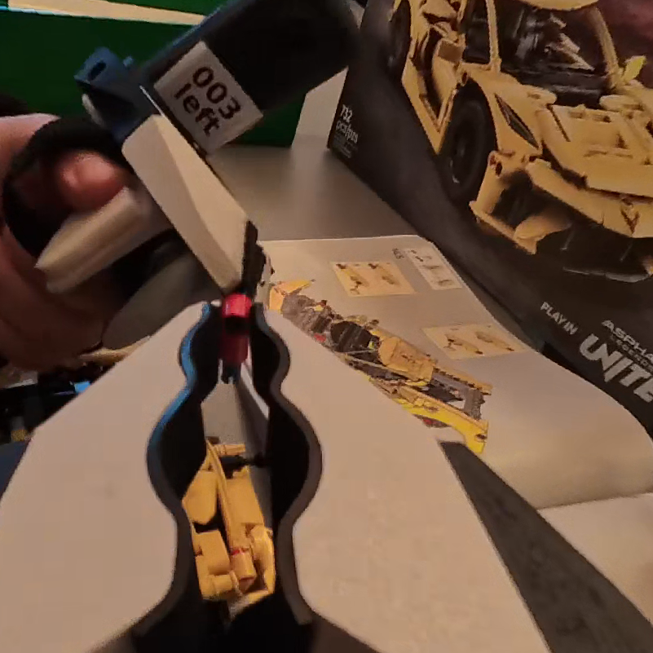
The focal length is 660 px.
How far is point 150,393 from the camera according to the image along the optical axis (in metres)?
0.10

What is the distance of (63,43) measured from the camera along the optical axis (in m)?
0.51

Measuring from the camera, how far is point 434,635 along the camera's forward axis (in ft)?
0.22

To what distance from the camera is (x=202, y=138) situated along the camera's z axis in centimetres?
29.1

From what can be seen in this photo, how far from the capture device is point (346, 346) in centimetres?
41.0

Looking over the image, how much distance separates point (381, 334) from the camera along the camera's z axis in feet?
1.41

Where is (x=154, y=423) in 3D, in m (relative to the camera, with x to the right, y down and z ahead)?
(-0.027, 0.015, 0.095)

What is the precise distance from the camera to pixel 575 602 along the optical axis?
0.242 ft

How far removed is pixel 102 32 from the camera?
1.678 ft

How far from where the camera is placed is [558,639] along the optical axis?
0.07 metres
